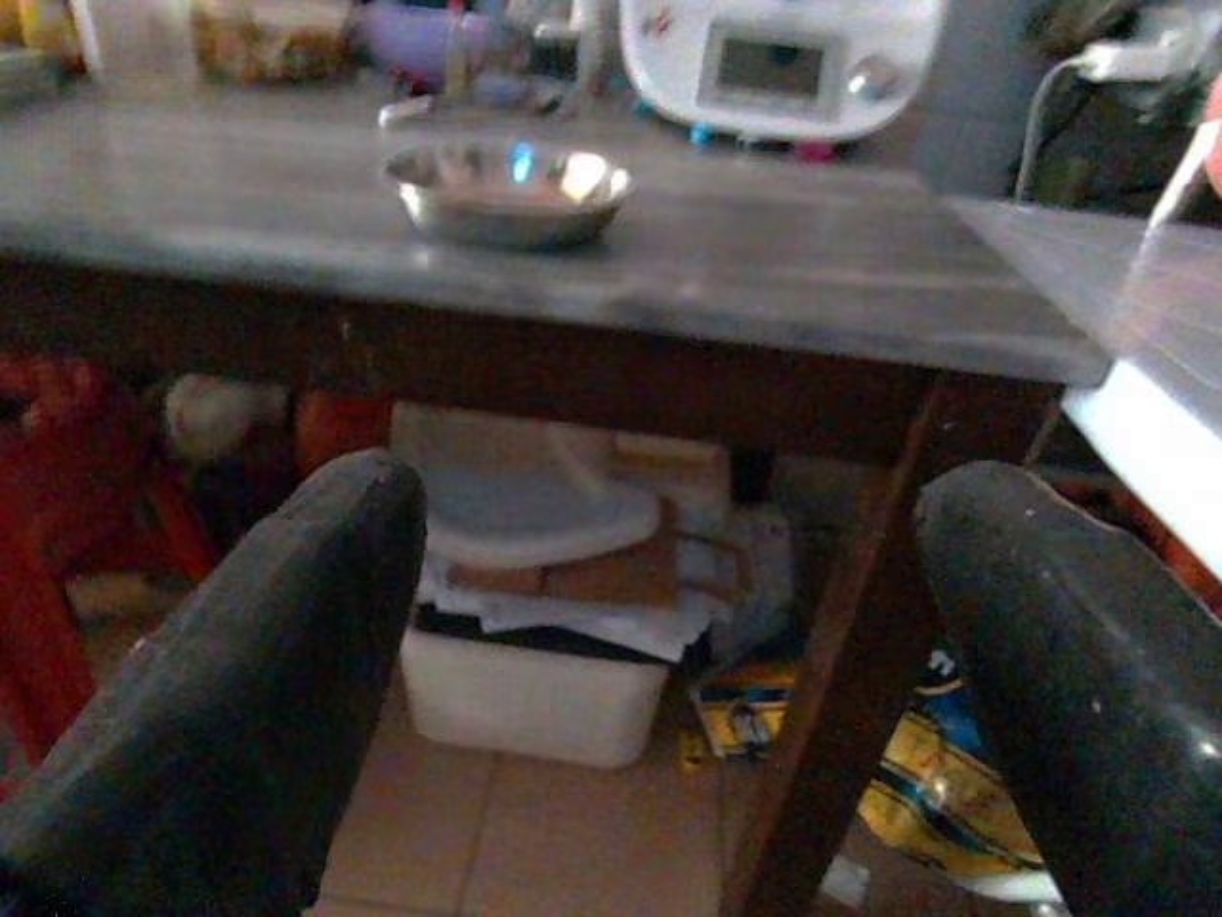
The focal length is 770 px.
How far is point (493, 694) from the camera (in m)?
0.840
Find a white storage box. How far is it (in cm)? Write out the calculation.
Position in the image: (478, 692)
Edges: (408, 682), (652, 718)
Span in the image = √((652 − 408)² + (718 − 682)²) = 247 px
True span ≈ 27.3 cm
Distance = focal length × true span ÷ span in the image = 770 × 27.3 ÷ 247 = 85.1 cm
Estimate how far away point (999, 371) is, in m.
0.348
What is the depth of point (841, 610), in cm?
47.8
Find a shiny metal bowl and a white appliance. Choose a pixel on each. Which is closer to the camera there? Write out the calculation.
Shiny metal bowl: pixel (461, 182), depth ≈ 44.3 cm
White appliance: pixel (745, 67), depth ≈ 64.8 cm
Compare the depths: 44.3 < 64.8
Closer to the camera: shiny metal bowl
